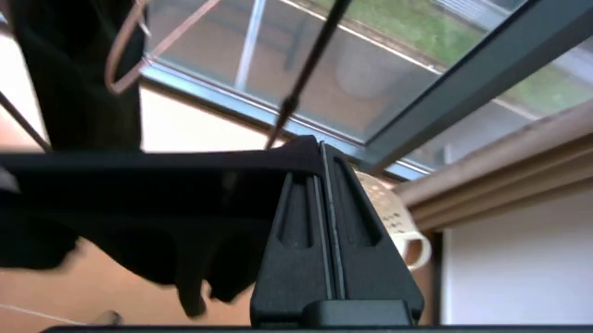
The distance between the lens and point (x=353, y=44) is 109 centimetres.
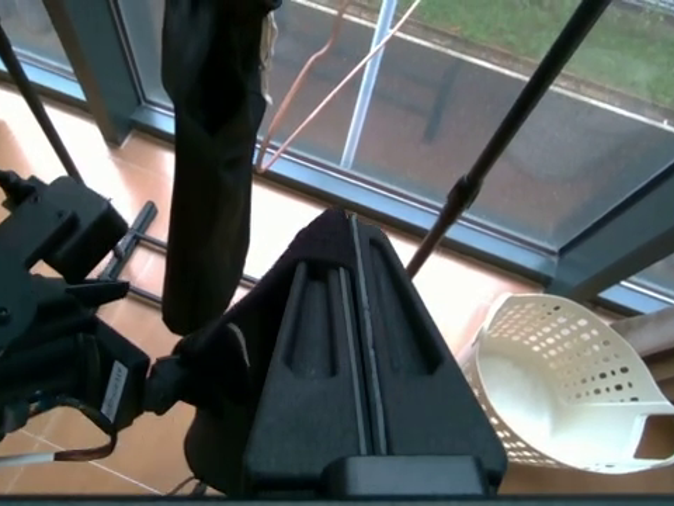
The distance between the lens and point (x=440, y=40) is 106 centimetres.
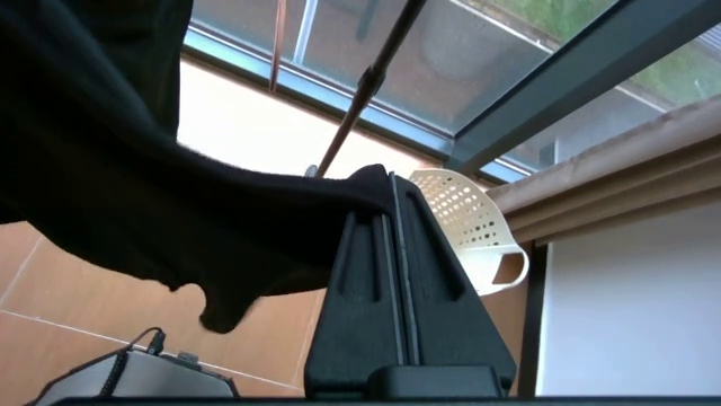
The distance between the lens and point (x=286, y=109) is 132 centimetres.
